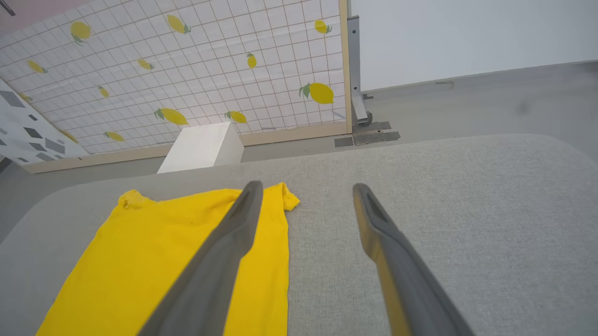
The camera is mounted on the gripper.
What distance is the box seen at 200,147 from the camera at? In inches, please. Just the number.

33.1

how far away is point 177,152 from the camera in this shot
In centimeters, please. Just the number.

84.9

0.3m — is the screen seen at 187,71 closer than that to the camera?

no

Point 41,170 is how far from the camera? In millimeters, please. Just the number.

1180

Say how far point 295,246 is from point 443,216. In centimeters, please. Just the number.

18.5

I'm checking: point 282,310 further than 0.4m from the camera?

no

